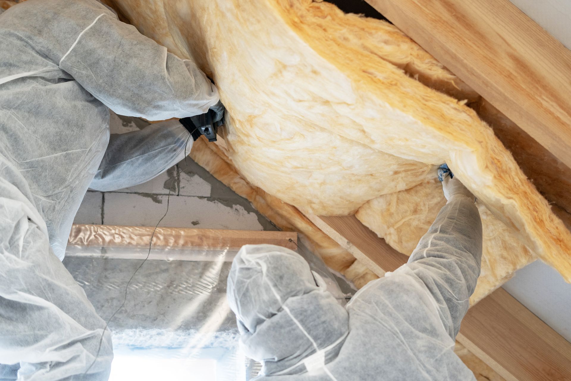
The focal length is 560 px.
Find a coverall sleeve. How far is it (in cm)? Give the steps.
Position in the image: (450, 260)
Edges: (450, 335), (456, 198)
Apparent size = √((456 − 450)² + (335 − 198)²) = 137 px
Actual size ≈ 35.8 cm
Depth = focal length × actual size / apparent size = 560 × 35.8 / 137 = 146.3 cm
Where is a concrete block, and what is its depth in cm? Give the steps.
Position in the image: (177, 212)
Edges: (103, 207), (266, 221)
Apparent size = √((266 − 103)² + (221 − 207)²) = 164 px
Actual size ≈ 64.8 cm
Depth = focal length × actual size / apparent size = 560 × 64.8 / 164 = 221.3 cm
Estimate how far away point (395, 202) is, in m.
1.846
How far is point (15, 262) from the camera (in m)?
1.329
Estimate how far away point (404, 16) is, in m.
1.334
